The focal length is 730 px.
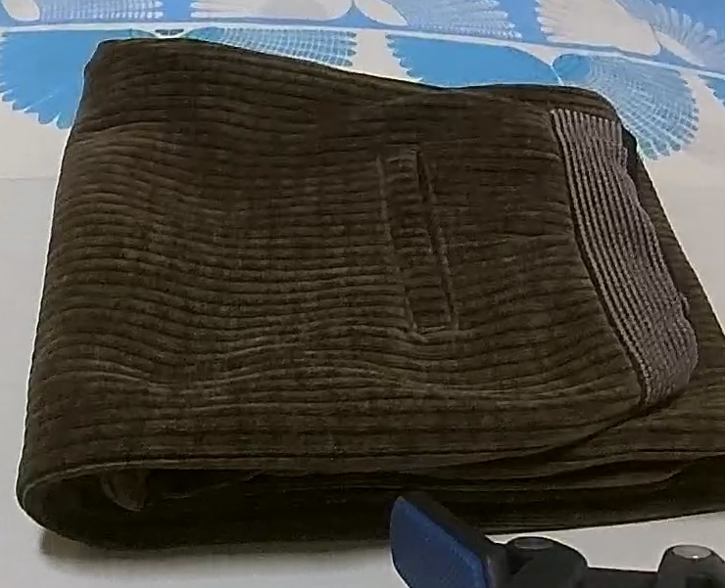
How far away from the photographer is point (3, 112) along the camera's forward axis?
438mm

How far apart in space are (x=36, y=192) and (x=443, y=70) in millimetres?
313

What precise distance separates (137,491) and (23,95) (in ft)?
1.097

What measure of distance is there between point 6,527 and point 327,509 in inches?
4.92

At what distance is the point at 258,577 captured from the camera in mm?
251

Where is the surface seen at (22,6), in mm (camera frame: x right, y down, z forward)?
(-281, -255, 547)

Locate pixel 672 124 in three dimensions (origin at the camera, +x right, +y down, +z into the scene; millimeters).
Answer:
(256, -135, 545)

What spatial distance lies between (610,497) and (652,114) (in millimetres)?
370

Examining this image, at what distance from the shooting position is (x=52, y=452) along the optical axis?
218 millimetres

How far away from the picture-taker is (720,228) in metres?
0.456

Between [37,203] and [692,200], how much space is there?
0.424 meters

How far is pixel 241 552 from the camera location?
0.841 feet

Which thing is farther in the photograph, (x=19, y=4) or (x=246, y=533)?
(x=19, y=4)

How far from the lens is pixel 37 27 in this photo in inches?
20.56

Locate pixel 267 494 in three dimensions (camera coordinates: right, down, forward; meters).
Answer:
(-0.034, 0.075, 0.265)

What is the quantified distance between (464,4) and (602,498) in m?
0.491

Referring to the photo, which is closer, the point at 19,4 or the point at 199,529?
the point at 199,529

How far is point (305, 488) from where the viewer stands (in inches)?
10.33

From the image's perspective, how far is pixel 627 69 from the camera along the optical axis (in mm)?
597

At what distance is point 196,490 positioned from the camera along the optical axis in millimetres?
255
